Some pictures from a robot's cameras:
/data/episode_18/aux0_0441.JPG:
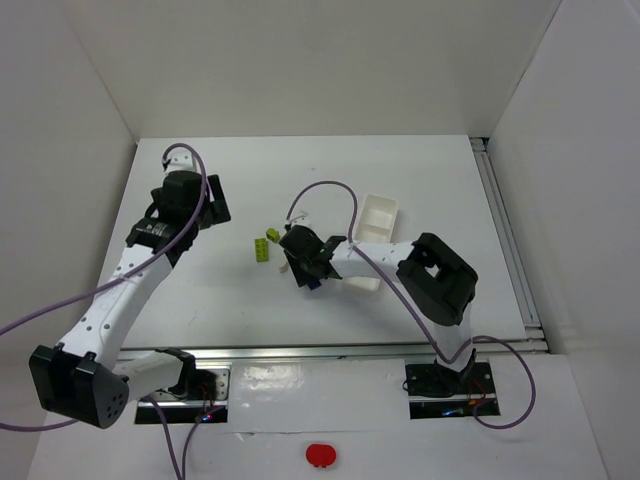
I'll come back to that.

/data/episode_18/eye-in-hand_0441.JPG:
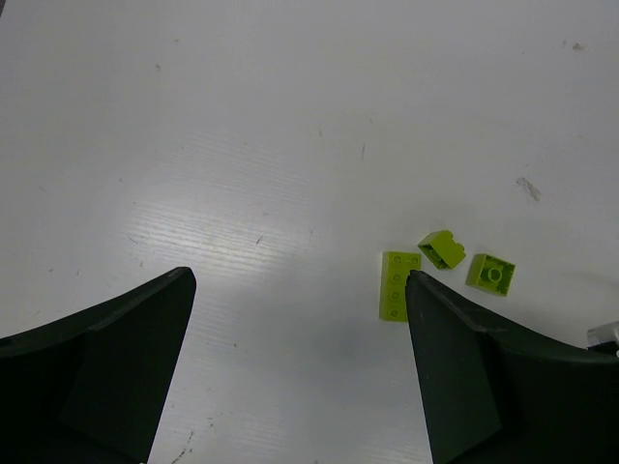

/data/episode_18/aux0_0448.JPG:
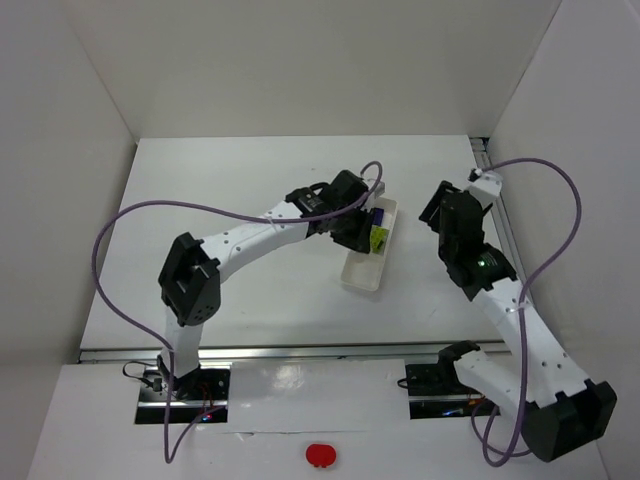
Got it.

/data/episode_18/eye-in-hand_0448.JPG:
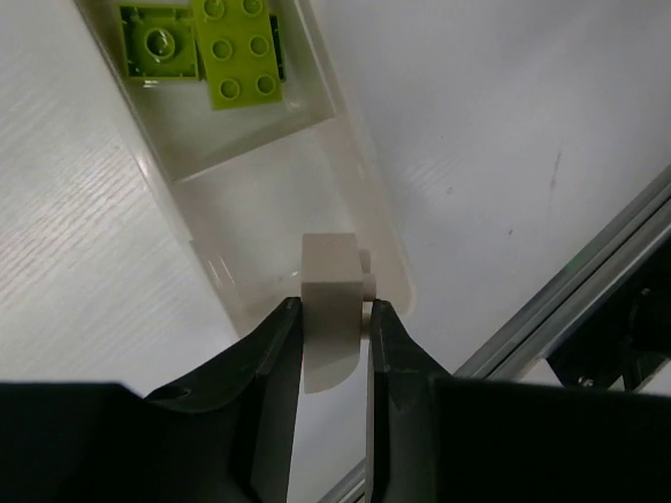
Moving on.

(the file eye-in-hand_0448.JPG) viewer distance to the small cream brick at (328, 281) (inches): 5
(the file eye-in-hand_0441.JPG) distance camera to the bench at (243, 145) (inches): 14
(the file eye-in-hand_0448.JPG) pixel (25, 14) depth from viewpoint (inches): 8
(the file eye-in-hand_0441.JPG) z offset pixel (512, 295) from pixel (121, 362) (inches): 11
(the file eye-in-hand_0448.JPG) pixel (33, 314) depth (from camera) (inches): 10
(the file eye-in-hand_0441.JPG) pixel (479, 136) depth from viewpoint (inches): 15
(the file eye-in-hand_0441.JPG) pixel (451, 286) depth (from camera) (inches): 14
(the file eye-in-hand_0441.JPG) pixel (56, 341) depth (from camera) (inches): 3
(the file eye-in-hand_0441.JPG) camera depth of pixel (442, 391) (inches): 4
